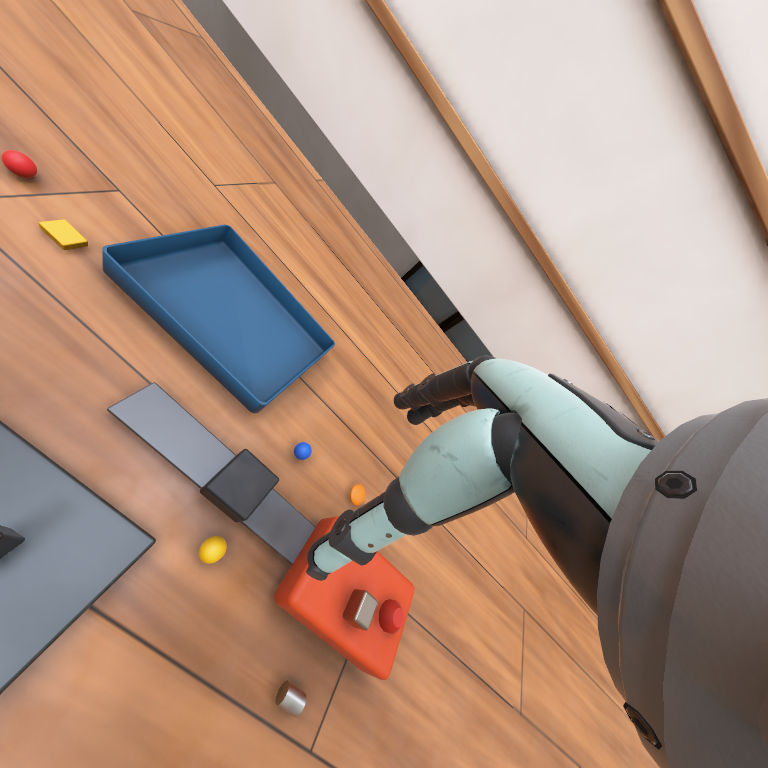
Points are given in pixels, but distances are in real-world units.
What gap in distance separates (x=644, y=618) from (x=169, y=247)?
0.47 meters

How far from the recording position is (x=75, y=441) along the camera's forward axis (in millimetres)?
237

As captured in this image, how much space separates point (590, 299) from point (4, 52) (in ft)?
3.42

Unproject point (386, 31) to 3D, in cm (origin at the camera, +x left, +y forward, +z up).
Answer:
(-0.5, 57.8, 72.1)

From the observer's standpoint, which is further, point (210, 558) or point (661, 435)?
point (661, 435)

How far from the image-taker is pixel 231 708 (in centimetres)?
23.5

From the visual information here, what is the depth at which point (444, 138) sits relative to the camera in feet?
2.13

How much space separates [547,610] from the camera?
0.57 m

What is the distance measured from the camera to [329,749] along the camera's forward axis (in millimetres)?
266

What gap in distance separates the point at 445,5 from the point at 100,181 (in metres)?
0.69

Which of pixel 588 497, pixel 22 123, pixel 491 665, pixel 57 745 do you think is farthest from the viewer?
pixel 491 665

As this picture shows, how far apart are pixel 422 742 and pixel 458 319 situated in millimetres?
2555

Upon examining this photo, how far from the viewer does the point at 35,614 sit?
0.19 meters

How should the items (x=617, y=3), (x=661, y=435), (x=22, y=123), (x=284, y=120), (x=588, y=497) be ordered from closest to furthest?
(x=588, y=497) < (x=22, y=123) < (x=617, y=3) < (x=661, y=435) < (x=284, y=120)

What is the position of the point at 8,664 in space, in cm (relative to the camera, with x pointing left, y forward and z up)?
(23.0, 17.3, -17.2)

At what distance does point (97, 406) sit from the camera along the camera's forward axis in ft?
0.84

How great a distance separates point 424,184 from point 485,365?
0.79 meters

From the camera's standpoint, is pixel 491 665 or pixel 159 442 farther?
pixel 491 665

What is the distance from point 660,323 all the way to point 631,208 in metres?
0.28

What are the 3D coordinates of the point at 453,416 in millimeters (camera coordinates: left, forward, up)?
(-156, 633, -73)

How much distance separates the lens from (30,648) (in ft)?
0.59

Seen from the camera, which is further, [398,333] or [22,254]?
[398,333]

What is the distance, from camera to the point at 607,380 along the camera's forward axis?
0.80m
